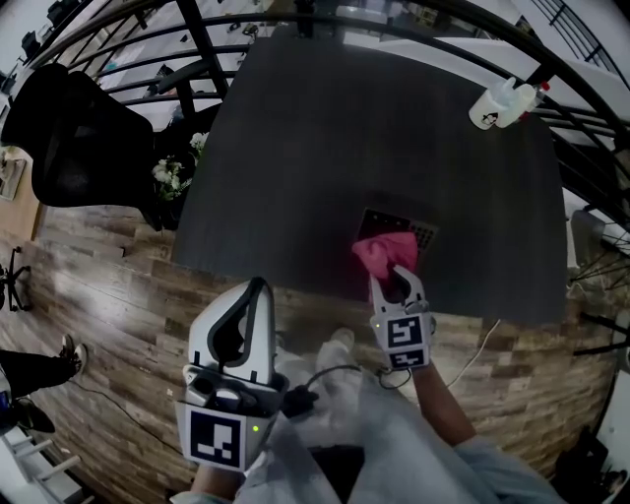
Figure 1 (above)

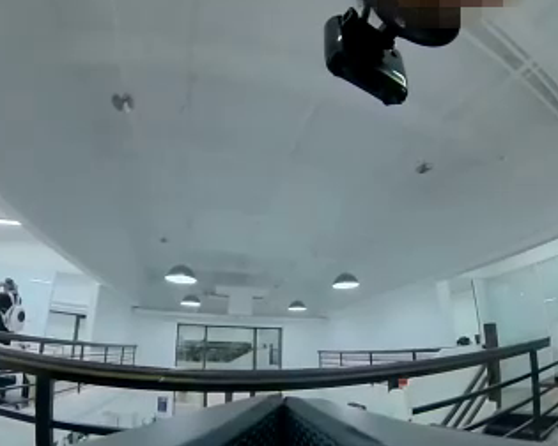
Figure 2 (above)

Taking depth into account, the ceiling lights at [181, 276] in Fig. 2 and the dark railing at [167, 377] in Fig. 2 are 3.57 metres apart.
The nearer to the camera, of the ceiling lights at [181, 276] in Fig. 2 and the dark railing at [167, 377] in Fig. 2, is the dark railing.
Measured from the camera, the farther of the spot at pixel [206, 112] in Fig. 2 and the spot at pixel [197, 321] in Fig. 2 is the spot at pixel [197, 321] in Fig. 2.
